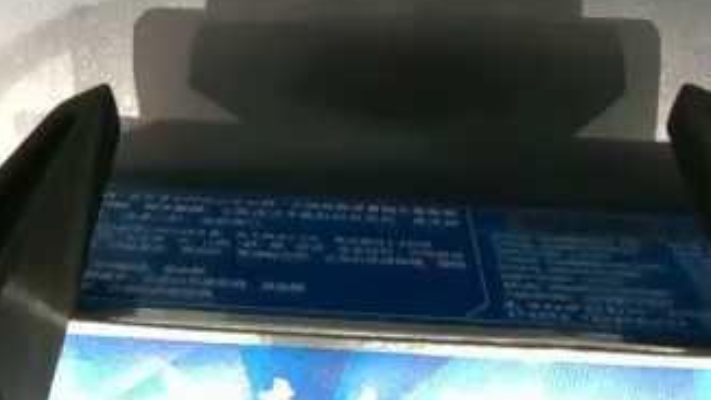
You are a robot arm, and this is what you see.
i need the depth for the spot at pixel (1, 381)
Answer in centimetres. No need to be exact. 9
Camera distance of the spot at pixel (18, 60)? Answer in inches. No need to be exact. 6
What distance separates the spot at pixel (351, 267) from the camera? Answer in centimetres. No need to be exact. 13
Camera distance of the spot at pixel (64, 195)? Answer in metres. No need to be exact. 0.11
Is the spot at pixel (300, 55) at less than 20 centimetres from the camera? Yes
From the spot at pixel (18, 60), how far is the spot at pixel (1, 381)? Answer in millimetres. 84
